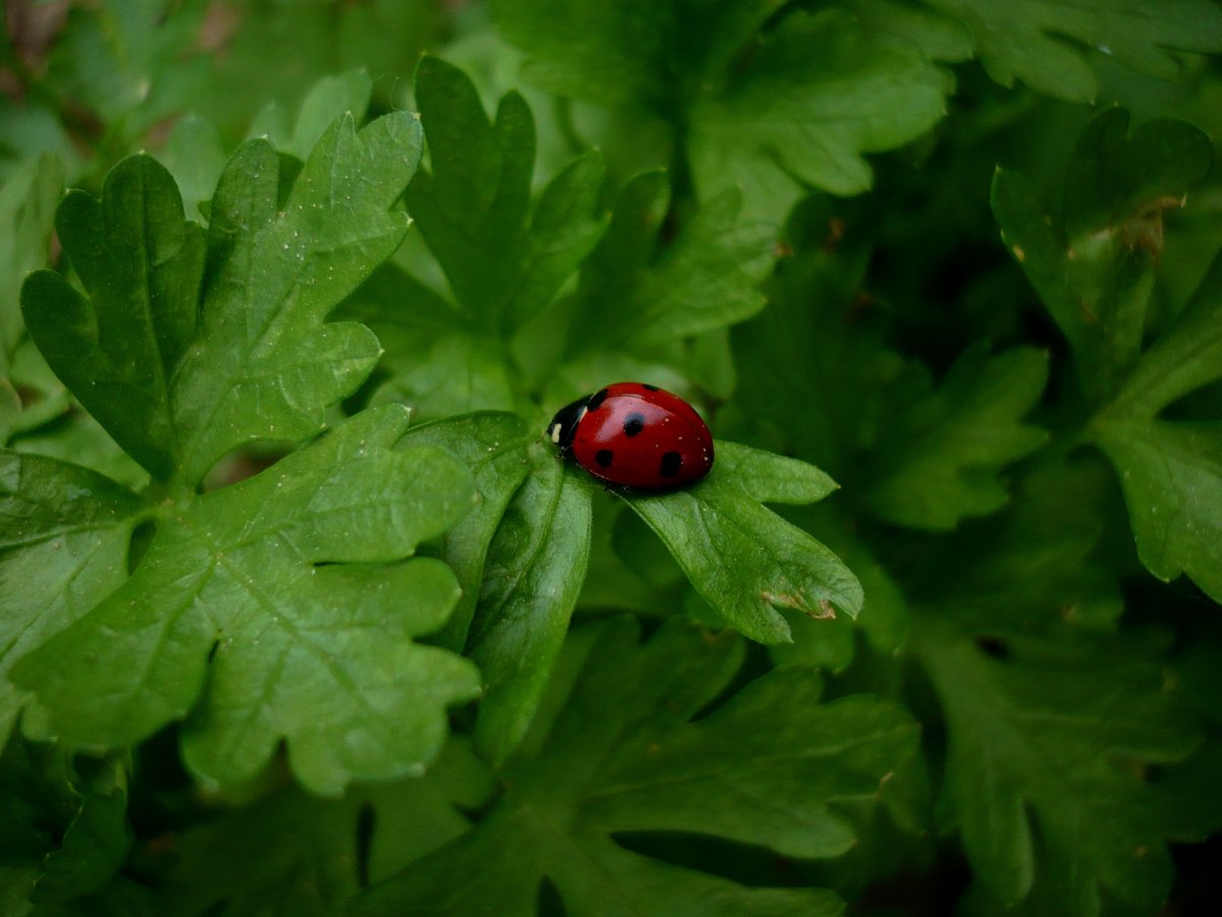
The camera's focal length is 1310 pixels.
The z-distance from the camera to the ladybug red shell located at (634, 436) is 5.9 centimeters.
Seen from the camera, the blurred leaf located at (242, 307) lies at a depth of 5.8 centimeters.
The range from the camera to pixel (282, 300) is 5.8 centimeters.
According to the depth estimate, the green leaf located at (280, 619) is 5.3 centimeters from the camera.
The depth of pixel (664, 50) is 7.4 centimeters.
